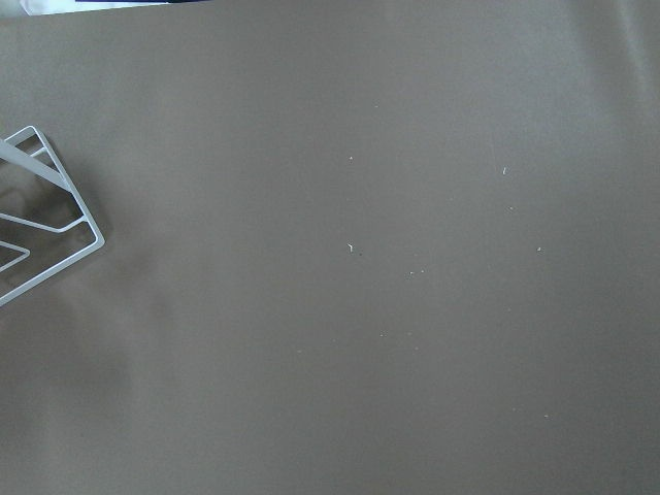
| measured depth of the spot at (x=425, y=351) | 43.1 cm |
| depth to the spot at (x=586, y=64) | 47.9 cm |
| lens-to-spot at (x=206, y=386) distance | 42.2 cm |
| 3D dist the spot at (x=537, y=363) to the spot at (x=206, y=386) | 29.6 cm |
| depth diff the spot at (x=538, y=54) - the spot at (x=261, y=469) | 6.8 cm |
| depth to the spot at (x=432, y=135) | 46.4 cm |
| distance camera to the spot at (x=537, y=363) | 43.1 cm |
